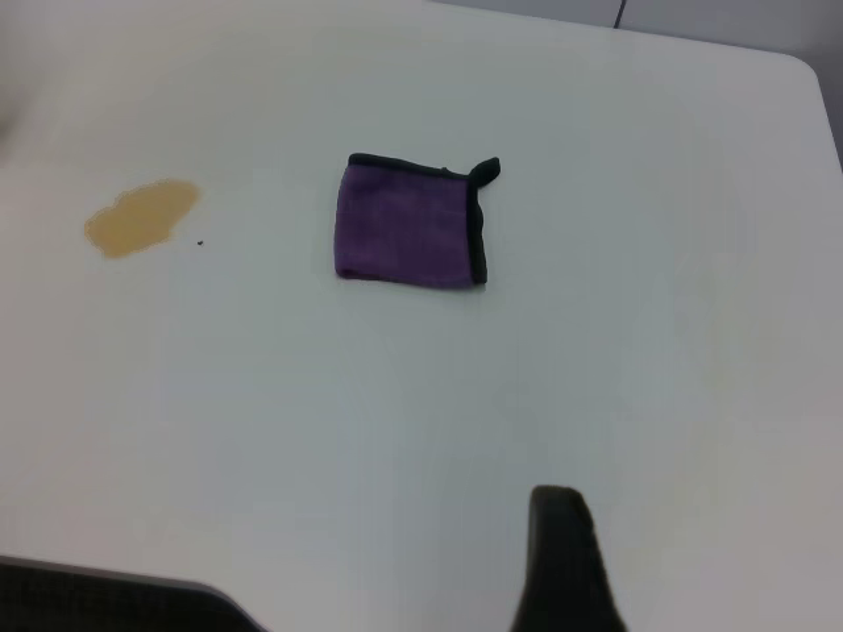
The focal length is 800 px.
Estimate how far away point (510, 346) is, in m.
0.57
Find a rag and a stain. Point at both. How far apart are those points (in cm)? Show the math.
Rag: pixel (410, 221), depth ~ 60.8 cm
Stain: pixel (141, 216), depth ~ 60.5 cm
Gap in the image plane ~ 20.1 cm
Depth gap = 60.8 - 60.5 = 0.3 cm
Distance = sqrt(gap in the image plane**2 + depth gap**2) = sqrt(20.1**2 + 0.3**2) = 20.1 cm
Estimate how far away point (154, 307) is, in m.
0.56
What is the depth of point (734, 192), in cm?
66.8
